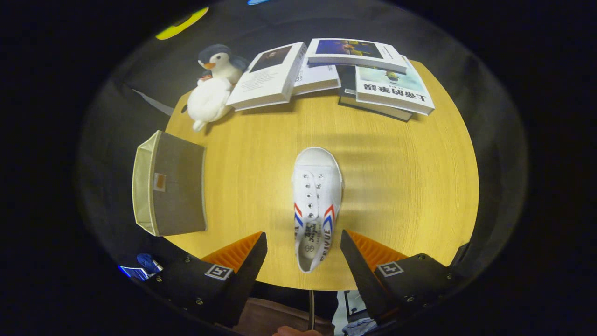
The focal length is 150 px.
The white canvas shoe is approximately 73 mm in width.
The round wooden table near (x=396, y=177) is at a depth of 256 mm.
The camera sees the white canvas shoe at a depth of 232 mm.
The real-world distance between the white plush toy near (x=207, y=102) and the round wooden table is approximately 479 mm.
